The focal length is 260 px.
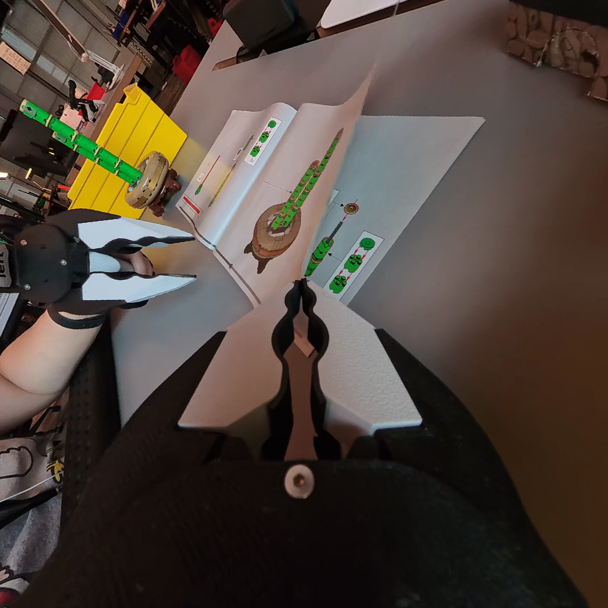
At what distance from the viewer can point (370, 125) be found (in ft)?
0.666

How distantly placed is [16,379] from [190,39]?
499.5 centimetres

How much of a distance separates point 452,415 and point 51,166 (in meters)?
2.364

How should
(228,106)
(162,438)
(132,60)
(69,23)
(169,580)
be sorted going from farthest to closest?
(69,23)
(132,60)
(228,106)
(162,438)
(169,580)

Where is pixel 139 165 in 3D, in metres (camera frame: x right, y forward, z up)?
(-0.285, 0.441, 0.239)

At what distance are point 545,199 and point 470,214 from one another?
0.094ft

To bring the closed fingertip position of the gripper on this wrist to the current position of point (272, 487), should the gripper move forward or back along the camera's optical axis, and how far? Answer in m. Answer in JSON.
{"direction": "back", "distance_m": 0.104}

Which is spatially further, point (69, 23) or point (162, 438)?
point (69, 23)

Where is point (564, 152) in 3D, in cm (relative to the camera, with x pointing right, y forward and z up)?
(12.1, 11.8, 7.0)

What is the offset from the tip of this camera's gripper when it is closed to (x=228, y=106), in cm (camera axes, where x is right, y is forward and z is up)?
(-12.3, 26.8, 31.3)

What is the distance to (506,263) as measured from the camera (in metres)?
0.118

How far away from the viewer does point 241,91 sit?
0.408 m

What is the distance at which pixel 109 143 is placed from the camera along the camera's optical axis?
44.7cm

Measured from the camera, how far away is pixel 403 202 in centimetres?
16.2

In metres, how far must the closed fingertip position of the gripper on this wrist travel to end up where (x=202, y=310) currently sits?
0.157

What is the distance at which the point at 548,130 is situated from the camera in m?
0.125

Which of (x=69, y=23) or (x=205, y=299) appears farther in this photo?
(x=69, y=23)

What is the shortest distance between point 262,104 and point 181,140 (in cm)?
26.0

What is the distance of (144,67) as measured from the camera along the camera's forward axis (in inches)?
183.80

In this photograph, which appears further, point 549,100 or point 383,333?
point 549,100

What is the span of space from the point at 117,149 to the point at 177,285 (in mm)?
407

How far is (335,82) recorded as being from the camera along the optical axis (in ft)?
0.824

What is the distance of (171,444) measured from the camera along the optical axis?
0.198 feet

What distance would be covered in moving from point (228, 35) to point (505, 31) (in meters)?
0.665

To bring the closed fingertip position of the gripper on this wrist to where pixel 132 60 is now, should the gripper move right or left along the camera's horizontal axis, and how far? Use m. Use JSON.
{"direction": "left", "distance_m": 0.859}

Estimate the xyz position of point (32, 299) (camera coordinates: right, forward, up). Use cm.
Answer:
(-24.9, 23.4, 0.4)

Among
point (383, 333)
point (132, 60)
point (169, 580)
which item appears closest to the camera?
point (169, 580)
